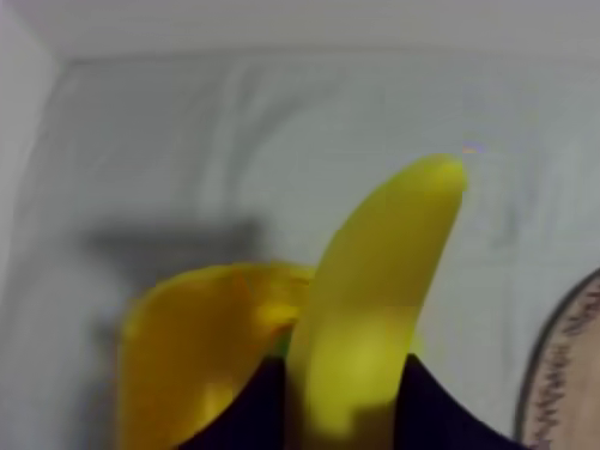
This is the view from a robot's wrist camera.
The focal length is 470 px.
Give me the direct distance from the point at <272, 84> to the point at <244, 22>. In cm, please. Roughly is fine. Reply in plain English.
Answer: The estimated distance from the point at <244, 22> to the point at <272, 84> is 7 cm.
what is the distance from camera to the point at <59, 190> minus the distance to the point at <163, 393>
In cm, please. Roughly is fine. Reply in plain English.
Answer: With the point at <163, 393> set to zero depth, the point at <59, 190> sits at 14 cm.
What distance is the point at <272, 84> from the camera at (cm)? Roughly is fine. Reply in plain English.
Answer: Measured from the camera, the point at <272, 84> is 45 cm away.
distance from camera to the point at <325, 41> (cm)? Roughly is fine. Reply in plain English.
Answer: The depth of the point at <325, 41> is 45 cm.
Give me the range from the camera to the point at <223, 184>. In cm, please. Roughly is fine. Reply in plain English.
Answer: The camera sees the point at <223, 184> at a depth of 43 cm.
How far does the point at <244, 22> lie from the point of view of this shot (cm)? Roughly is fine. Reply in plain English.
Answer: The depth of the point at <244, 22> is 43 cm.
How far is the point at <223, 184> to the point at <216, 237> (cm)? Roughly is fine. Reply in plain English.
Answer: The point at <223, 184> and the point at <216, 237> are 5 cm apart.
